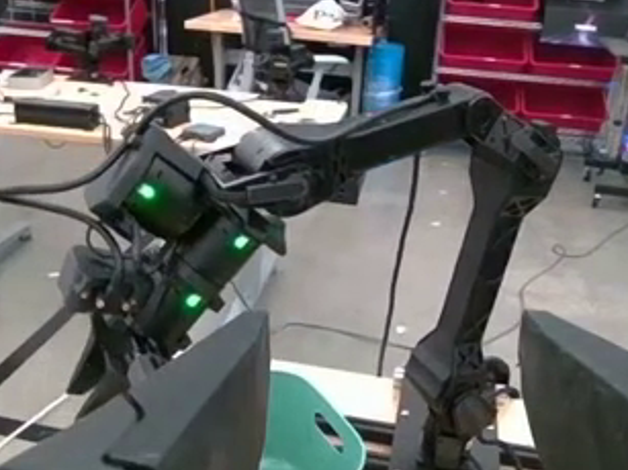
the spot at [19, 313] distance to camera ... 2.647 m
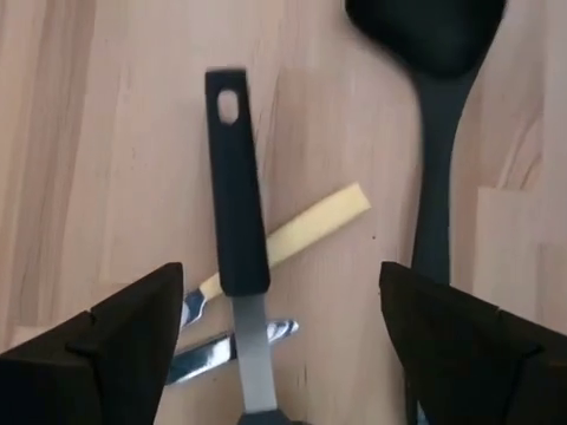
the spot at [187, 227] distance to camera ... 0.219 m
